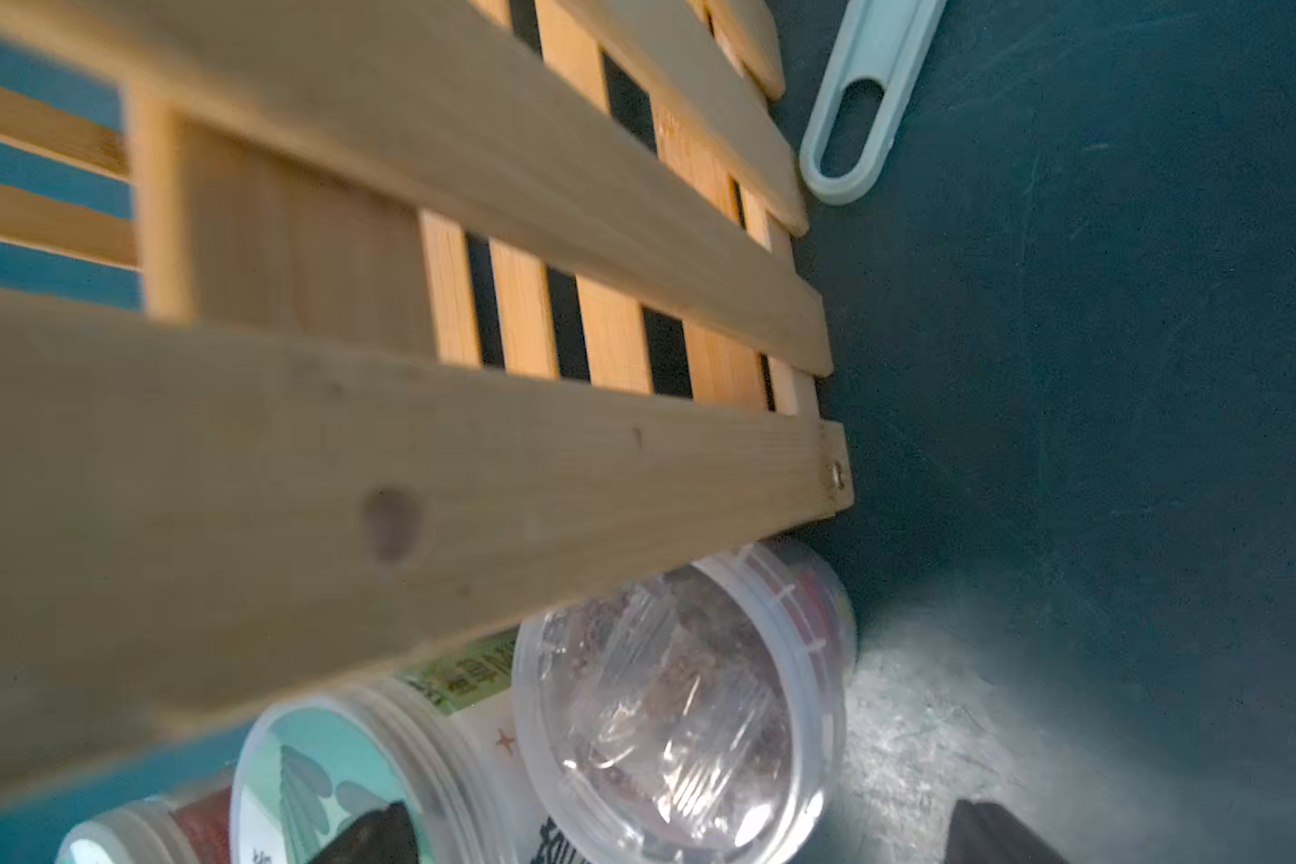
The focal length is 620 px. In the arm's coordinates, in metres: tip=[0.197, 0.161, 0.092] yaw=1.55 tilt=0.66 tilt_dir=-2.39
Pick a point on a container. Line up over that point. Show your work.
Container: pixel (680, 683)
Where the gripper would land: (744, 779)
Gap right in the image ≈ -0.014 m
Gap up in the image ≈ 0.016 m
Image right, in the arm's axes = (cos(yaw), sin(yaw)) = (cos(1.55), sin(1.55)) = (0.021, 1.000)
Image up, in the arm's axes = (-sin(yaw), cos(yaw)) = (-1.000, 0.021)
Move = gap right × image right + gap up × image up = -0.014 × (0.021, 1.000) + 0.016 × (-1.000, 0.021) = (-0.016, -0.014) m
Goal = tip + move = (0.197, 0.161) + (-0.016, -0.014) = (0.181, 0.147) m
Length of the move = √((-0.016)² + (-0.014)²) = 0.021 m
Lined up to begin with (within 0.02 m)? 0.021 ≥ 0.02, so no
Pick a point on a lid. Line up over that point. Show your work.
Lid: pixel (320, 774)
Where the gripper would land: (744, 779)
Gap right in the image ≈ -0.091 m
Gap up in the image ≈ -0.008 m
Image right, in the arm's axes = (cos(yaw), sin(yaw)) = (cos(1.55), sin(1.55)) = (0.021, 1.000)
Image up, in the arm's axes = (-sin(yaw), cos(yaw)) = (-1.000, 0.021)
Move = gap right × image right + gap up × image up = -0.091 × (0.021, 1.000) + (-0.008) × (-1.000, 0.021) = (0.006, -0.091) m
Goal = tip + move = (0.197, 0.161) + (0.006, -0.091) = (0.203, 0.070) m
Length of the move = √(0.006² + (-0.091)²) = 0.091 m
Lined up to begin with (within 0.02 m)? 0.091 ≥ 0.02, so no
